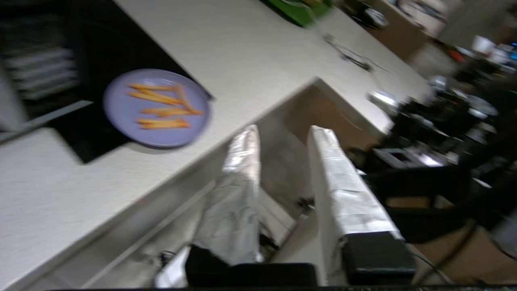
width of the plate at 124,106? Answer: The real width of the plate at 124,106 is roughly 8.5 inches.
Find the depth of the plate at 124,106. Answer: From the viewpoint of this photo, the plate at 124,106 is 20.5 inches away.
